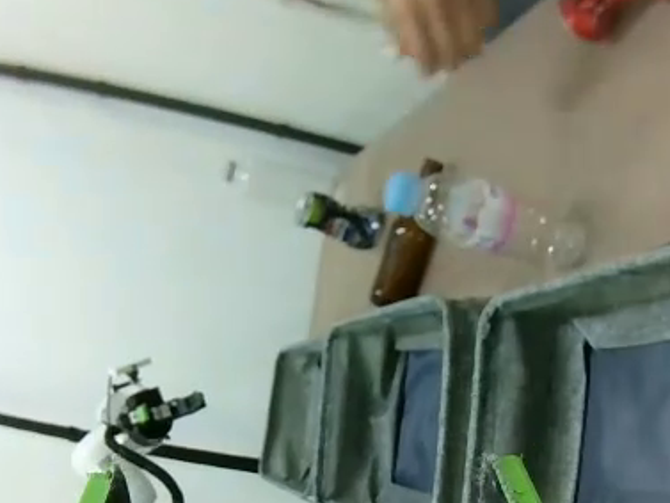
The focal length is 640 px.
What's the distance to the point at (x=263, y=208) from the camera position? Reply in plain English.

From the lens, the point at (x=263, y=208) is about 169.0 cm away.

farther from camera: the point at (x=407, y=203) or the Can basket @ (x=660, y=285)? Reply in plain English.

Given the point at (x=407, y=203) and the Can basket @ (x=660, y=285), the farther one from the lens is the point at (x=407, y=203).

Tell me how far into the scene the point at (x=57, y=256) sits, measured from the camera. Reply in plain English.

The camera is separated from the point at (x=57, y=256) by 146.1 cm.

Quick one: depth of the point at (x=347, y=139)? Reply in plain English.

Looking through the camera, the point at (x=347, y=139) is about 188.6 cm away.

Is the point at (x=39, y=109) in excess of 300 cm from the lens? Return a boolean.

false

distance from camera to the point at (x=471, y=288)? Reply in plain English.

The scene depth at the point at (x=471, y=288) is 68.3 cm.

From the camera's point of view, is the point at (x=327, y=443) more than 100 cm away? Return a boolean.

false

Straight-line distance, the Can basket @ (x=660, y=285) to the point at (x=57, y=256)? Reply in plain English.

The Can basket @ (x=660, y=285) and the point at (x=57, y=256) are 139.5 cm apart.

